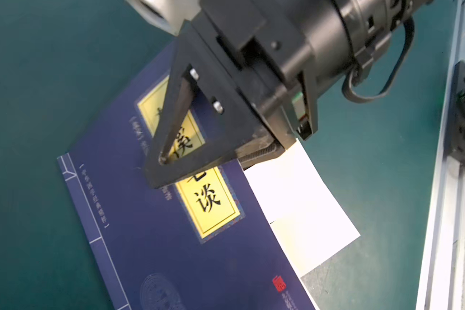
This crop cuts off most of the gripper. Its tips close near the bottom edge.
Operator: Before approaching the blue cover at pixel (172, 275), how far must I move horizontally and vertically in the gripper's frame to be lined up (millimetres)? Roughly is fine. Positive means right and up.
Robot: -60, -35
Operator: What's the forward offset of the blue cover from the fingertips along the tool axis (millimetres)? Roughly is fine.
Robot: 43
